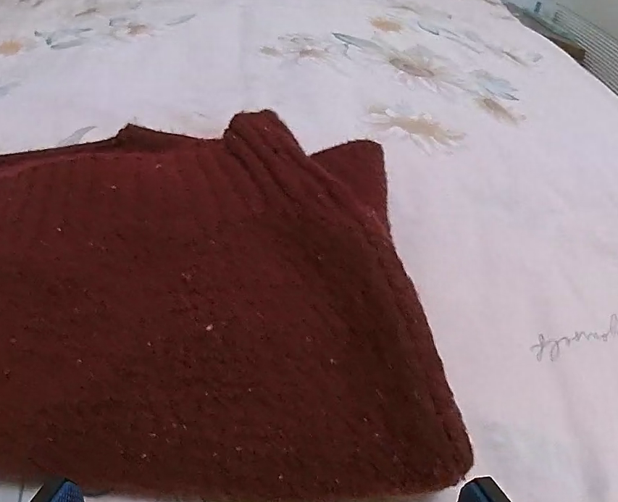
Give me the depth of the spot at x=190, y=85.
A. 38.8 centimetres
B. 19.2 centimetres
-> A.
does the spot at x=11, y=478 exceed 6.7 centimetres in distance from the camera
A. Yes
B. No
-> A.
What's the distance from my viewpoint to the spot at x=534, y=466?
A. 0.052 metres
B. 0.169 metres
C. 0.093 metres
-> B.
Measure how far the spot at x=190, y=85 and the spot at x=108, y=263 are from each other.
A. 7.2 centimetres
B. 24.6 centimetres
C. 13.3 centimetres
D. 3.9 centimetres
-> B.
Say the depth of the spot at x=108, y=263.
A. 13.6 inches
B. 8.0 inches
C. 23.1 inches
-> B.
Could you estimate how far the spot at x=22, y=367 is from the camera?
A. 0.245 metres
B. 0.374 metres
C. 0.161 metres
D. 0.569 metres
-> C.
